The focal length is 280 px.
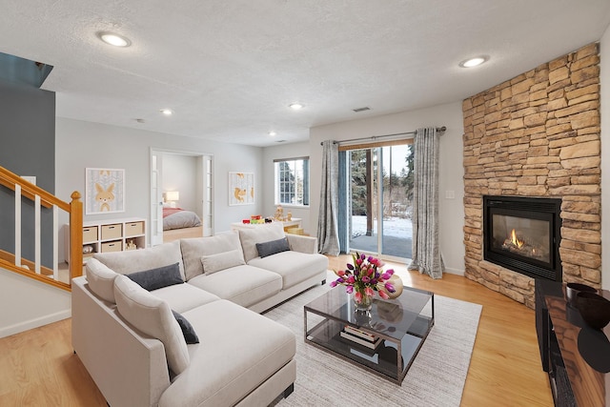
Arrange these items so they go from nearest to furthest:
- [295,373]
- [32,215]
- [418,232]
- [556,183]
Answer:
[295,373] < [556,183] < [32,215] < [418,232]

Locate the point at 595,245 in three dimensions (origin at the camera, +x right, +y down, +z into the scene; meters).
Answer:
(2.56, 0.37, 2.44)

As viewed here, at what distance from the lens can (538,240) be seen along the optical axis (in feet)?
10.3

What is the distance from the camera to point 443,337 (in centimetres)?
248

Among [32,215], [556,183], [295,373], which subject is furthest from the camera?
[32,215]

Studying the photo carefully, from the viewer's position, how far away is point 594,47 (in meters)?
2.43

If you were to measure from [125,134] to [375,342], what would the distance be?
19.1 ft

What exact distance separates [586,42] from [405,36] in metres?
1.66

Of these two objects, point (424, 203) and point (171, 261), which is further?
point (424, 203)

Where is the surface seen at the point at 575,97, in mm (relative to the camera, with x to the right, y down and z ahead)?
(2530, -991, 2596)

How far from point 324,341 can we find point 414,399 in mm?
782

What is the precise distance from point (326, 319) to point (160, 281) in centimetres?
156

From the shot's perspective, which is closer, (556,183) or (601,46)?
(601,46)

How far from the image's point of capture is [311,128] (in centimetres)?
567

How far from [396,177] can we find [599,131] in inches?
104

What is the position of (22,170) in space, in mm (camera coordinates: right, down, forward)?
(-3421, -404, 3355)

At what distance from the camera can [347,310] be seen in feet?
7.72

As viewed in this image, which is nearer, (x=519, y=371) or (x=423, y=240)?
(x=519, y=371)

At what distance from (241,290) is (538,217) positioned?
3.30 metres

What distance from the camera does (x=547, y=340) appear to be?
191 cm

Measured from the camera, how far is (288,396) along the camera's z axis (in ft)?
5.87

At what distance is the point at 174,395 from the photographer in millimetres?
1237

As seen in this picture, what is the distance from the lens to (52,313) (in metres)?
2.74
